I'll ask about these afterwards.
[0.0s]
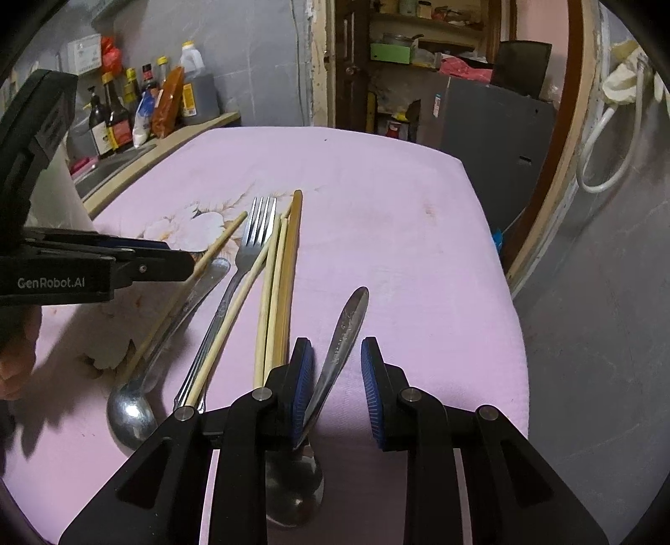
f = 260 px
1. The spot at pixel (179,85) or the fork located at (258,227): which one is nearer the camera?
fork located at (258,227)
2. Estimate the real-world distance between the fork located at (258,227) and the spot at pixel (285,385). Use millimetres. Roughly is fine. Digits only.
147
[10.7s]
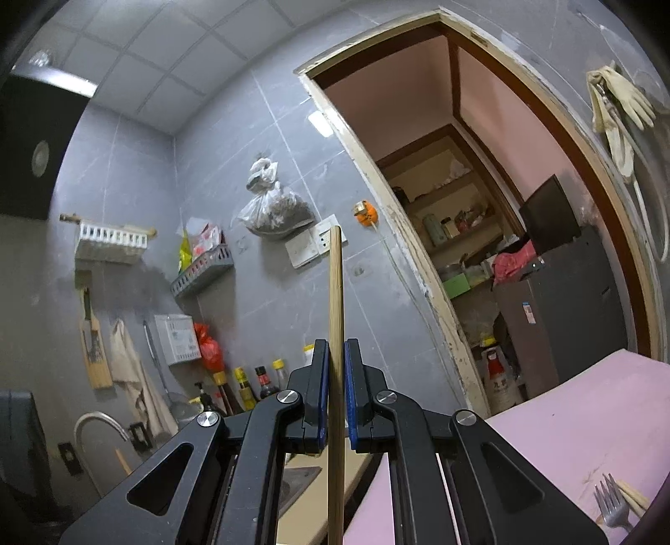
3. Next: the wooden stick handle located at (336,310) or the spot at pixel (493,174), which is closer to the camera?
wooden stick handle located at (336,310)
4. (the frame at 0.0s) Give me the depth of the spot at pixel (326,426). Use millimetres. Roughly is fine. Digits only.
104
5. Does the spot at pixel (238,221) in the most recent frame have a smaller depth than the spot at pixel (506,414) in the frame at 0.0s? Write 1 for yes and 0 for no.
0
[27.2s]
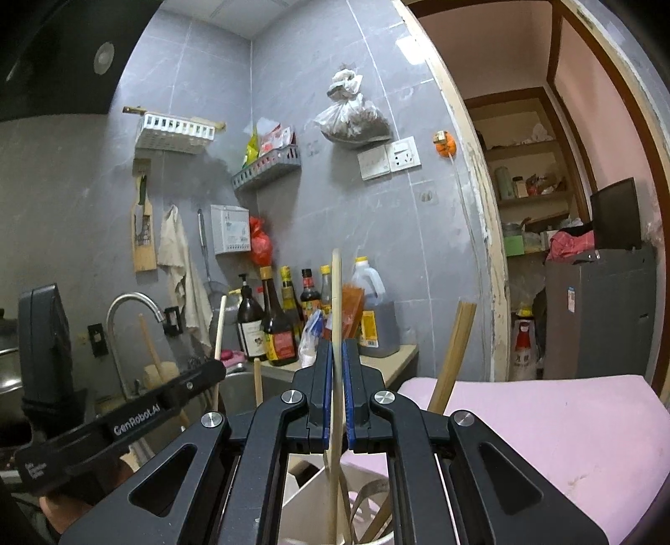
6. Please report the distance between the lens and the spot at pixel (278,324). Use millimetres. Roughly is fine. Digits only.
662
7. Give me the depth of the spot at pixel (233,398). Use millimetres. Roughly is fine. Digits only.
620
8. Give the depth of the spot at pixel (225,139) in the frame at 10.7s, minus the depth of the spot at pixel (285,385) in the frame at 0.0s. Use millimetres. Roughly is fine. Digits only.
823
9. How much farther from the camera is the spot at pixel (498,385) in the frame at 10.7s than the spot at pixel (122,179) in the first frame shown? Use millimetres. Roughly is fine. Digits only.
880
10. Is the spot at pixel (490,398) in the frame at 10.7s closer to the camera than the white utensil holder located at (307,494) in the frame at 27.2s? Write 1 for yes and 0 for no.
0
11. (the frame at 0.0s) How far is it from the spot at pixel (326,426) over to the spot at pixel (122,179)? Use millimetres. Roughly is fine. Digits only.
498
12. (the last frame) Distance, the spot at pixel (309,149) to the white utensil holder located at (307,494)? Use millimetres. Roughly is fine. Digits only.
866
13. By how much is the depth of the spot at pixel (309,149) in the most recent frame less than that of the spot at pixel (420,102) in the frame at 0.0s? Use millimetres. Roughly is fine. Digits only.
348
